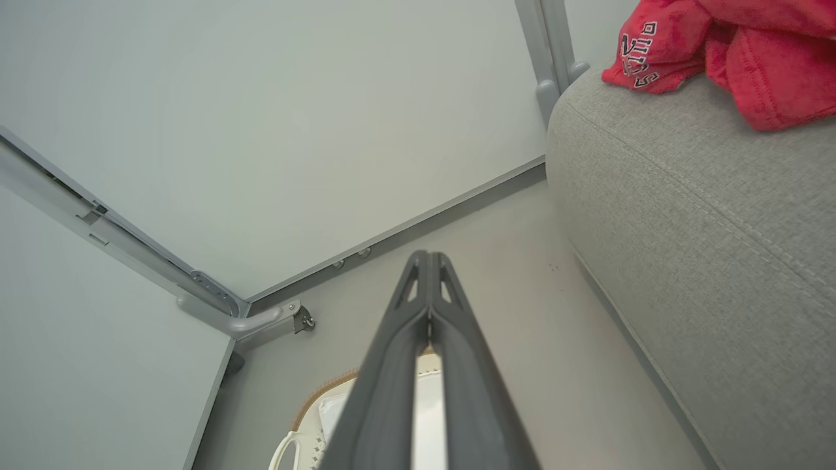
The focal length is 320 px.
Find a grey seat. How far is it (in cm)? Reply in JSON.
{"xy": [695, 196], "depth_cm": 22.4}
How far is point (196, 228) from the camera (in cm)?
82.7
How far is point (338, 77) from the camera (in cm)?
62.4
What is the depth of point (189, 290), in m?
0.877
